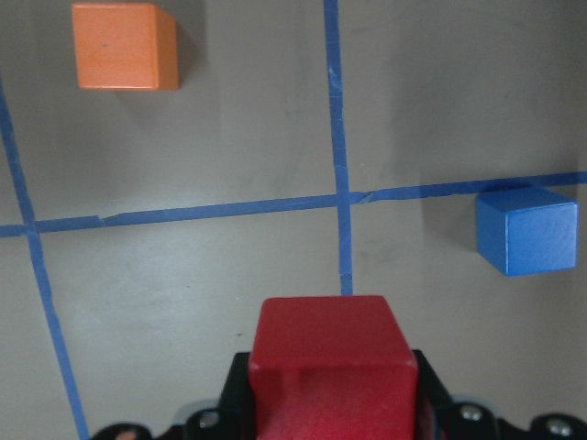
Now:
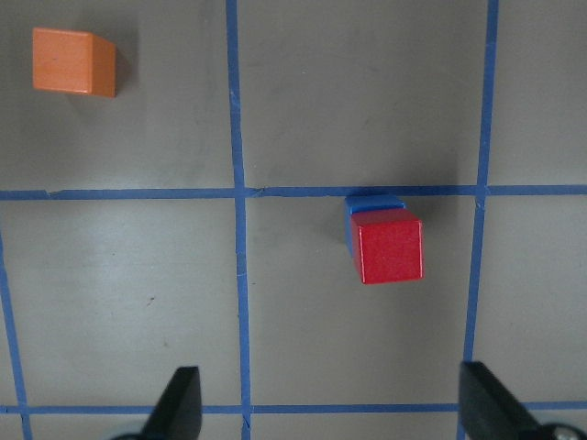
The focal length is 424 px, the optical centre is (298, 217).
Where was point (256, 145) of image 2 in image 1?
[363, 137]
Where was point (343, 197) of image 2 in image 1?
[474, 195]
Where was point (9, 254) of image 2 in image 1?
[59, 296]
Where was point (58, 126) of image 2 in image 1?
[106, 133]
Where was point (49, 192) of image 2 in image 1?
[102, 218]
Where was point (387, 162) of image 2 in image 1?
[531, 147]
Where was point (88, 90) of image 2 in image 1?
[154, 84]
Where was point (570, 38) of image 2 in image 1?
out of view
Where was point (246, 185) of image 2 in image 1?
[351, 189]
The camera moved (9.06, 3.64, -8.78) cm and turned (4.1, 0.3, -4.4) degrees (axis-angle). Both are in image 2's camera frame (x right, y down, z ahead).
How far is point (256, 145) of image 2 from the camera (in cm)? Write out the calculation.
Match in image 1: (363, 137)
Lens distortion: small
Without the rotation = (363, 137) rotated by (-4.1, -0.3, 4.4) degrees = (365, 173)
Shift in x = 365 - 256 = 109 px
Pixels from centre = 365 - 298 = 67 px
Depth = (focal length × move right - pixels from centre × move ahead) / shift = (424 × 9.06 - 67 × (-8.78)) / 109 = (3841.44 - (-588.26)) / 109 = 4429.7 / 109 = 40.6 cm
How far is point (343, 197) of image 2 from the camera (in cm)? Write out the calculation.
Match in image 1: (474, 195)
Lens distortion: small
Without the rotation = (474, 195) rotated by (-4.1, -0.3, 4.4) degrees = (471, 239)
Shift in x = 471 - 343 = 128 px
Pixels from centre = 471 - 298 = 173 px
Depth = (focal length × move right - pixels from centre × move ahead) / shift = (424 × 9.06 - 173 × (-8.78)) / 128 = (3841.44 - (-1518.94)) / 128 = 5360.38 / 128 = 41.9 cm
